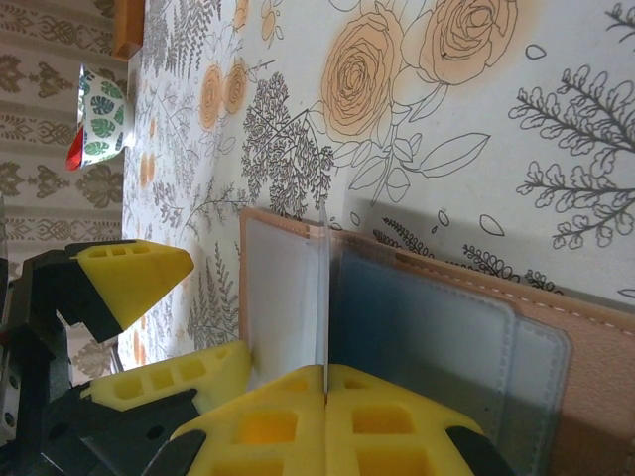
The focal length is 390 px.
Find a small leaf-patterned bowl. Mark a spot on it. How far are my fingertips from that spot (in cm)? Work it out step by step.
Where the fingertips would meet: pixel (325, 385), depth: about 9.3 cm
Small leaf-patterned bowl: pixel (104, 111), depth: about 43.4 cm
Ahead = object depth - fingertip depth = 43.4 - 9.3 = 34.1 cm
Right of the fingertips: about -24.5 cm
Down from the fingertips: about -17.8 cm
Straight-line distance = sqrt(ahead^2 + right^2 + down^2) = sqrt(34.1^2 + (-24.5)^2 + (-17.8)^2) = 45.6 cm
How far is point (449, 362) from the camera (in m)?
0.090
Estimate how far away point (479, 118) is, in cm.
9.0
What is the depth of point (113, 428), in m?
0.126
